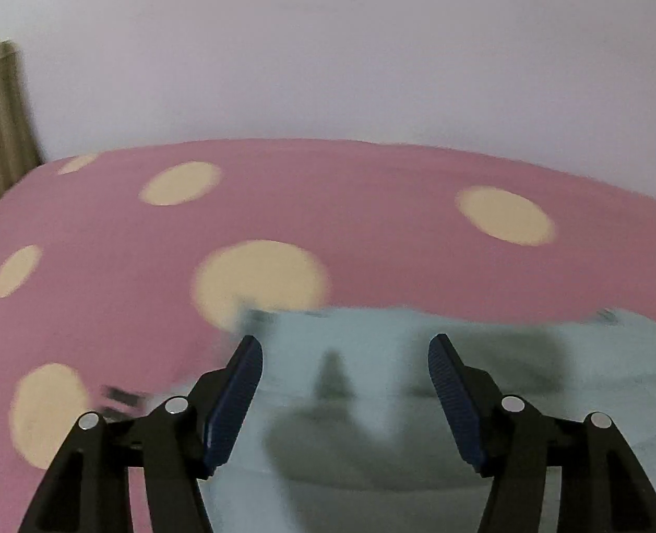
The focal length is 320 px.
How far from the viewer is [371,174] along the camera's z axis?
35.9cm

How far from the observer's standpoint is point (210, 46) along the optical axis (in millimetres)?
388

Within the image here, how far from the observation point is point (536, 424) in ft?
0.207

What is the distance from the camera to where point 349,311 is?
0.727 feet

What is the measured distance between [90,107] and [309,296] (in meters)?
0.657

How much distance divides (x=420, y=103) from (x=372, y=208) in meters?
0.204

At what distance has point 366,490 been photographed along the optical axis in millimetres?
142

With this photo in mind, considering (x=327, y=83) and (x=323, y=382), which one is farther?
(x=327, y=83)

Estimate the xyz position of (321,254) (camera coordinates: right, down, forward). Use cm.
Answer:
(-0.5, -1.0, 27.3)

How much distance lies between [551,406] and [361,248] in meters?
0.194

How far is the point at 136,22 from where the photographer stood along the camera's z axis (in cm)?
36.1

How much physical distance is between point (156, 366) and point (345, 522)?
0.535 feet

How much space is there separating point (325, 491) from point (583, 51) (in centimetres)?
56.4

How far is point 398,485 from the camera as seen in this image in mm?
142

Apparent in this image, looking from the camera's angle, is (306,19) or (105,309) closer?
(105,309)

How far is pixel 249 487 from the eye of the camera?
0.142 m

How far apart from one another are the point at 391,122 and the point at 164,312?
37.6cm

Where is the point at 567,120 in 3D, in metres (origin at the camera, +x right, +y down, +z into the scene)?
(0.348, -0.215, 0.341)

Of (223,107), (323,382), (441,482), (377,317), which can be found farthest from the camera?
(223,107)

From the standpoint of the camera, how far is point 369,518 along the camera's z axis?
130 mm

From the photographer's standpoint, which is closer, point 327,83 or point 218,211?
point 218,211

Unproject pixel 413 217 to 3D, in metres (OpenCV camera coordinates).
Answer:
(0.081, -0.047, 0.301)

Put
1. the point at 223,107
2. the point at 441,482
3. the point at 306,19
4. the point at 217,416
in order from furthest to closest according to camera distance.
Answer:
the point at 223,107, the point at 306,19, the point at 441,482, the point at 217,416
